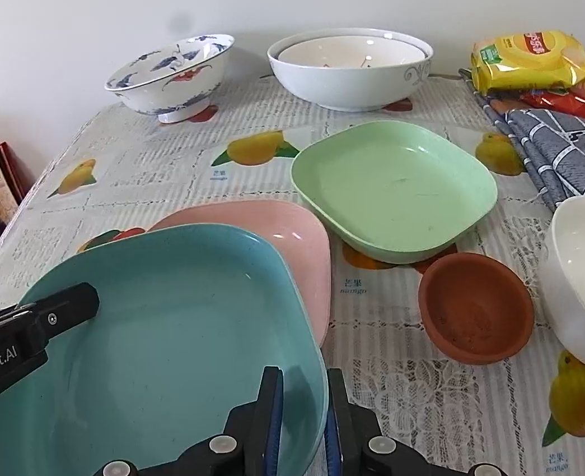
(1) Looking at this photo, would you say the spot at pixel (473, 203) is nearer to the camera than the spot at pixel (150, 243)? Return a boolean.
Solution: false
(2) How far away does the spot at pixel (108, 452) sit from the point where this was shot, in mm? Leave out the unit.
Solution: 113
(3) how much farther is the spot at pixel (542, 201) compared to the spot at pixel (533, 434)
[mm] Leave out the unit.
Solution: 118
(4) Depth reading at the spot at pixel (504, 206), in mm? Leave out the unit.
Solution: 255
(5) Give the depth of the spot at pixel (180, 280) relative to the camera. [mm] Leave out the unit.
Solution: 164
